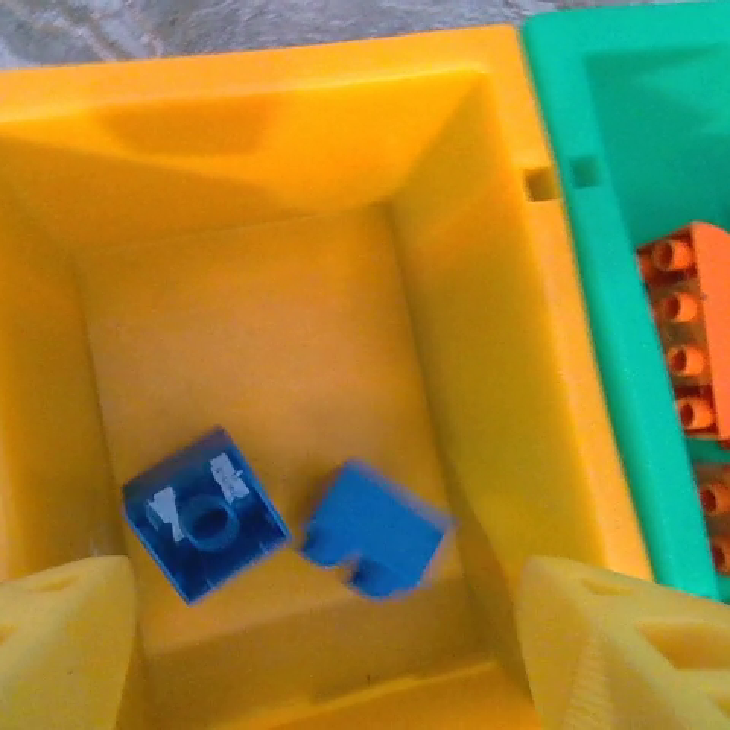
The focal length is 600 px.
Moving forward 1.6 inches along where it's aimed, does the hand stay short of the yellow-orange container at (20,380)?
no
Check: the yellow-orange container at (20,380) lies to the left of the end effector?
yes
